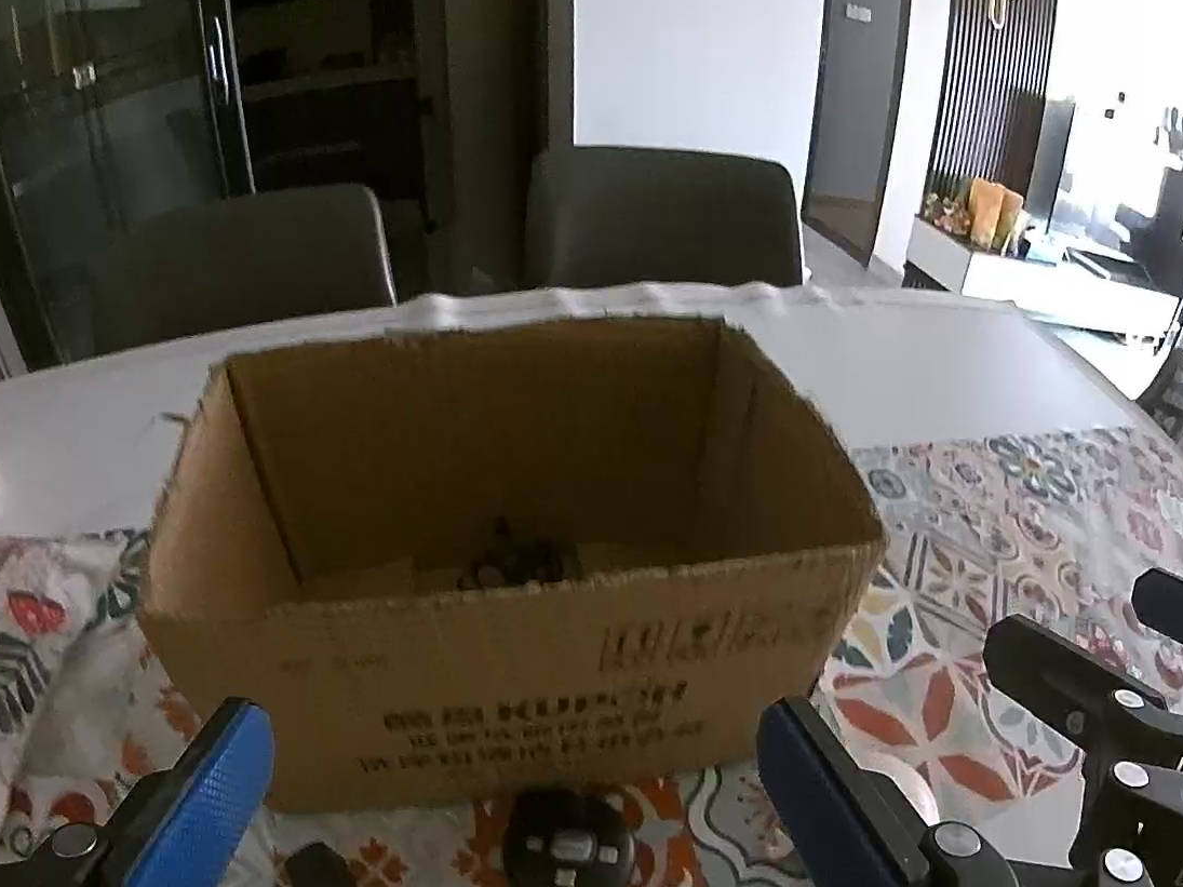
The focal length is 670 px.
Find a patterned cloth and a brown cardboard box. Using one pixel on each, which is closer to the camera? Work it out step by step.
Patterned cloth: at (1047, 527), depth: about 39.6 cm
Brown cardboard box: at (338, 479), depth: about 31.9 cm
Compare the depths: 31.9 < 39.6
Closer to the camera: brown cardboard box
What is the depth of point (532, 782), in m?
0.267
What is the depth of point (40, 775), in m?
0.275
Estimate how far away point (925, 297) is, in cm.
68.8
